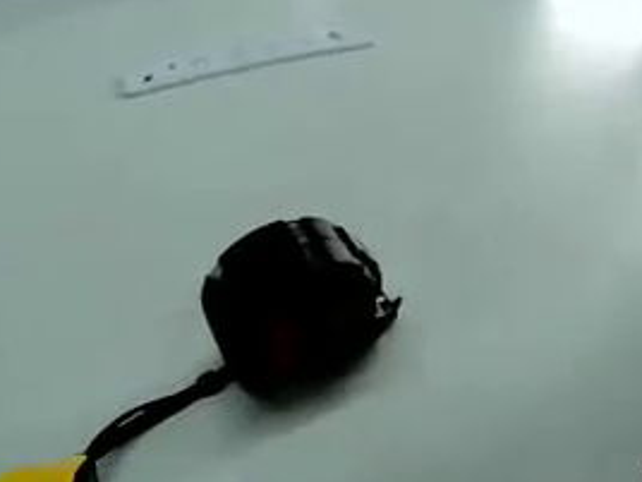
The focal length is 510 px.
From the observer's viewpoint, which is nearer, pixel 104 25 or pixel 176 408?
pixel 176 408

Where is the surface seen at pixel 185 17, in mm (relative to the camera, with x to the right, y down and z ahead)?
(-179, -277, 589)

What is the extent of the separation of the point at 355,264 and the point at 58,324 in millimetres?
187

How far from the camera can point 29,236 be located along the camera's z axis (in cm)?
32.5

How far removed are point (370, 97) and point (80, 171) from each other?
0.270 meters

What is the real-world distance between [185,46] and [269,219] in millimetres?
292

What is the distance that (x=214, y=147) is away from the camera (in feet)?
1.320

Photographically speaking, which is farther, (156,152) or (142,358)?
(156,152)

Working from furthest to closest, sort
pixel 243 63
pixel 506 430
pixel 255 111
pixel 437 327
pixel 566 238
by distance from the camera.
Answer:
pixel 243 63 → pixel 255 111 → pixel 566 238 → pixel 437 327 → pixel 506 430

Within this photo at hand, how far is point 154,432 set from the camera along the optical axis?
0.241 metres

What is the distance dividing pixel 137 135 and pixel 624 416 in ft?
1.361

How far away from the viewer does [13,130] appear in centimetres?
41.1

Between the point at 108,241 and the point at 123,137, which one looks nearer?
the point at 108,241

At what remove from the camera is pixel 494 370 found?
273 millimetres

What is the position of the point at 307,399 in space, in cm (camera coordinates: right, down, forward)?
(-0.8, 8.3, 26.0)

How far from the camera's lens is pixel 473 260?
33.1 centimetres

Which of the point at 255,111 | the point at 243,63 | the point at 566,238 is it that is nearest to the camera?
the point at 566,238

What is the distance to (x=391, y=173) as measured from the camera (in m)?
0.389

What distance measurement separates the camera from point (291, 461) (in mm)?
235

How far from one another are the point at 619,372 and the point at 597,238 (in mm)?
122

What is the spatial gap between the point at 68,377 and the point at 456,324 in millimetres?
229

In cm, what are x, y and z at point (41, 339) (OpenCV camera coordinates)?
(-16.9, 6.0, 27.2)

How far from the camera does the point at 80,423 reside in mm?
240
